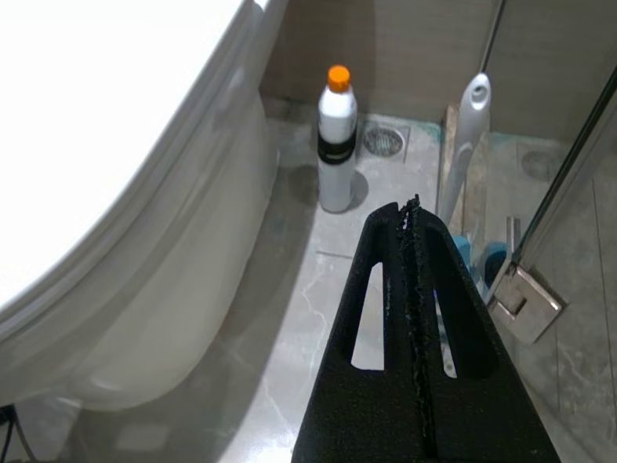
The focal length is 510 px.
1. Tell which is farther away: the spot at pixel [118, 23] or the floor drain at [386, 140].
The floor drain at [386, 140].
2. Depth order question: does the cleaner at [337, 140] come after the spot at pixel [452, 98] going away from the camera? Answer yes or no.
No.
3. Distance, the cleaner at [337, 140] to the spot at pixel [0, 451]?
61.7 centimetres.
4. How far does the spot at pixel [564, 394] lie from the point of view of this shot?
63.6 centimetres.
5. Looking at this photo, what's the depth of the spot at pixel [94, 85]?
44.0 centimetres.
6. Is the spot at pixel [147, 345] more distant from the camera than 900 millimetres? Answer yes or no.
No.
